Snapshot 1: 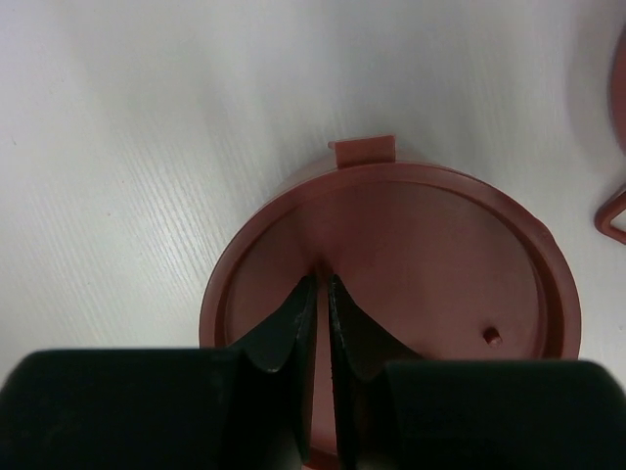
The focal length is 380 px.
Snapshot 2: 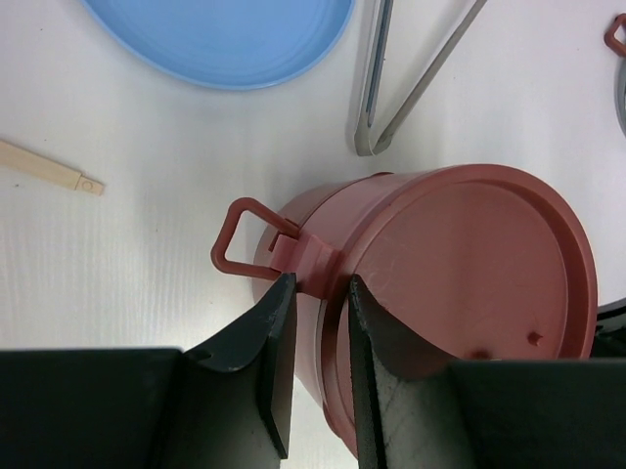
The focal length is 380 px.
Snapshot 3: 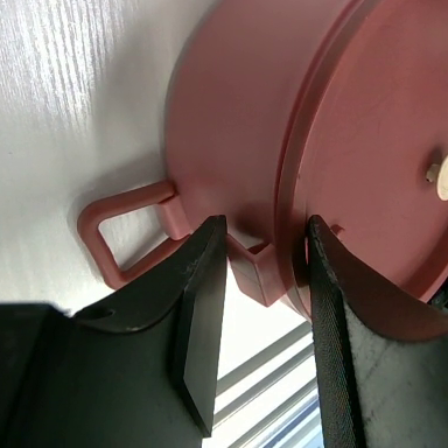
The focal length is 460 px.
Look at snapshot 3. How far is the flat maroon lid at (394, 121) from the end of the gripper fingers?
6.5 centimetres
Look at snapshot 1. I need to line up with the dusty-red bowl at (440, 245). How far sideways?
4.3 centimetres to the right
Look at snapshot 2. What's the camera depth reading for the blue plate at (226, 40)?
27.1 centimetres
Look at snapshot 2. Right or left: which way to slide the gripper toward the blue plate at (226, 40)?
left
